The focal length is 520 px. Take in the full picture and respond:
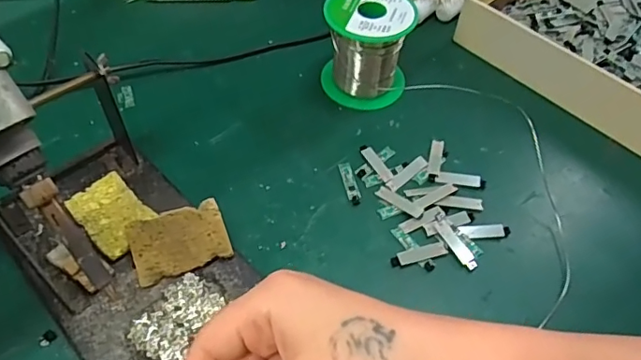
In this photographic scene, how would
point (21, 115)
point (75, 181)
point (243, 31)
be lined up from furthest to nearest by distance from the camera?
1. point (243, 31)
2. point (75, 181)
3. point (21, 115)

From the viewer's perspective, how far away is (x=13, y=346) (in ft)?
0.959

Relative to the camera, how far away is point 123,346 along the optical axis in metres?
0.283

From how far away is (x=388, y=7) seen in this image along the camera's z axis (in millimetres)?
376

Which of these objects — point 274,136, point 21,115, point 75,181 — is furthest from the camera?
point 274,136

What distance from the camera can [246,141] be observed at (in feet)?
1.270

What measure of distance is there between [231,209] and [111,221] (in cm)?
7.4

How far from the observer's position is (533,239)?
0.343 m

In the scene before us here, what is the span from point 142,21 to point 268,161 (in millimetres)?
193

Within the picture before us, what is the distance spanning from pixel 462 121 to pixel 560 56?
89 mm

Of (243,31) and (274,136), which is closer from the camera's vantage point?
(274,136)

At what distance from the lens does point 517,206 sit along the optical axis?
1.164 ft

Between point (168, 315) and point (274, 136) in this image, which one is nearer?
point (168, 315)

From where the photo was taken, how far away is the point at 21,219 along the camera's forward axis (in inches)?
12.87

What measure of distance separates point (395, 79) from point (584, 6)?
0.566ft

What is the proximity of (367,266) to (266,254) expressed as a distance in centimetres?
6.4

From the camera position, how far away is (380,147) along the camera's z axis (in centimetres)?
38.7

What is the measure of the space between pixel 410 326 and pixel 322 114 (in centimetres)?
22.5

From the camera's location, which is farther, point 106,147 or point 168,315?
point 106,147

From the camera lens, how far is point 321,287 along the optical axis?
0.221 metres

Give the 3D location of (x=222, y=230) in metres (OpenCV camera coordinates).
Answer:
(-0.059, 0.030, 0.317)

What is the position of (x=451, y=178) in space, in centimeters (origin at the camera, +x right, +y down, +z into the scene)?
(9.2, -0.1, 37.0)

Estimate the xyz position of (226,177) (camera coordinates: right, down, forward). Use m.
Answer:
(-0.066, -0.002, 0.366)
